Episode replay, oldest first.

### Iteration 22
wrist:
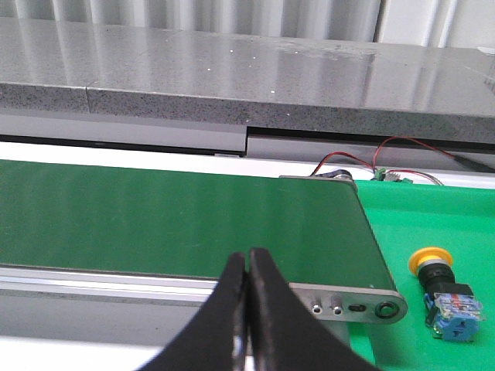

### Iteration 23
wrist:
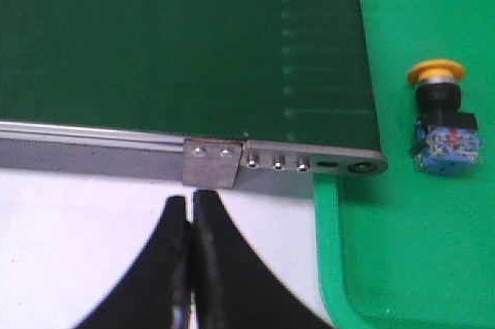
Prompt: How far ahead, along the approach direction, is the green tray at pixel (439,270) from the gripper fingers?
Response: 14.8 centimetres

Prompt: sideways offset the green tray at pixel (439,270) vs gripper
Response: right by 14.8 centimetres

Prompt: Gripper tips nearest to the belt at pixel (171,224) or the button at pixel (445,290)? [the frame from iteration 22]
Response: the belt

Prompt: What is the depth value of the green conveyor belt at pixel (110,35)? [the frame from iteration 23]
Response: 30.3 centimetres

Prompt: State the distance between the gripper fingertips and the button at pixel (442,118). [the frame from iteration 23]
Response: 25.5 centimetres

